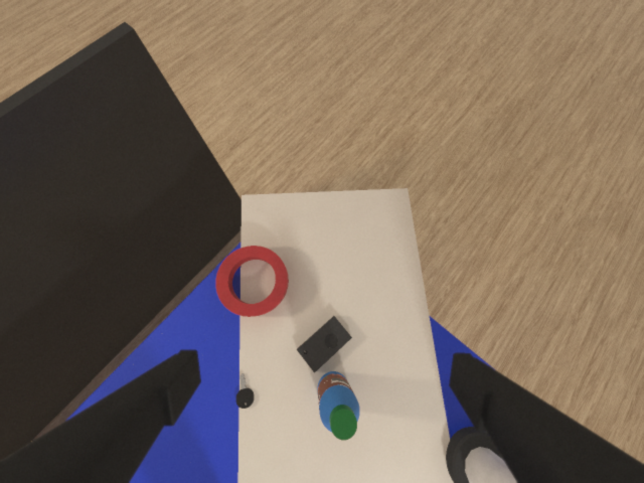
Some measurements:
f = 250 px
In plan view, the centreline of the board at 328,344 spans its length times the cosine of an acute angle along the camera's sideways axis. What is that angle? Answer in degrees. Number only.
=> 40
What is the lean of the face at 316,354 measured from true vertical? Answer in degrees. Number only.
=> 90
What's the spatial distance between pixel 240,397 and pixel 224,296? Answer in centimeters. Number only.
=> 15.5
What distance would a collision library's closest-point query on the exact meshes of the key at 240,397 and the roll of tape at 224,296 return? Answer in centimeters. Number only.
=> 8.6
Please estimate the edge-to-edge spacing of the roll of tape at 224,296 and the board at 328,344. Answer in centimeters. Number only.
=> 7.3
